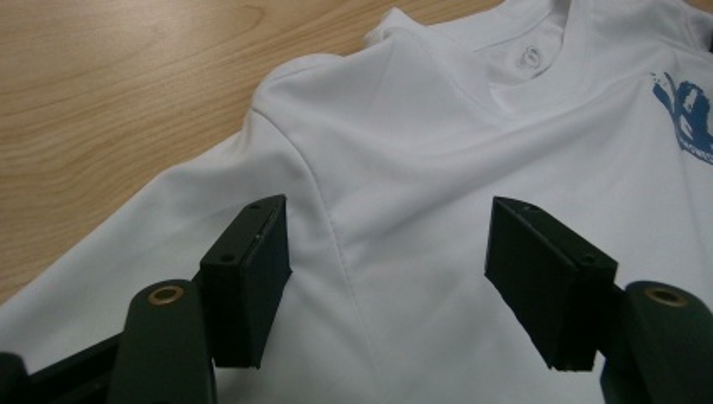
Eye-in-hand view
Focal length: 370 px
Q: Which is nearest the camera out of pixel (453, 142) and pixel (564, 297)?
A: pixel (564, 297)
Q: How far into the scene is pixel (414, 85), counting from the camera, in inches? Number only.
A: 5.9
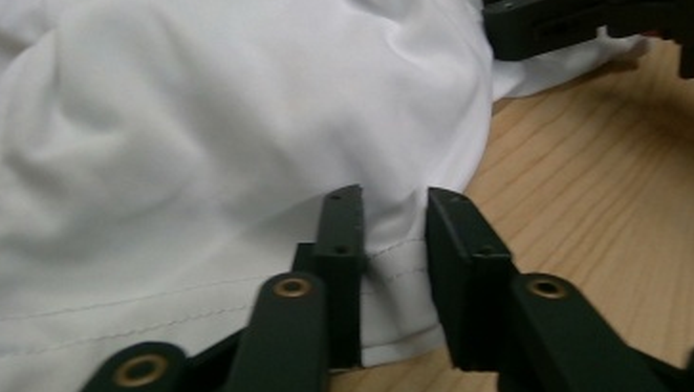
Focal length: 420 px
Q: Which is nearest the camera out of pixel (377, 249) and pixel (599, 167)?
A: pixel (377, 249)
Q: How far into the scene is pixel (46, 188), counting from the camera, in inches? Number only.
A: 3.3
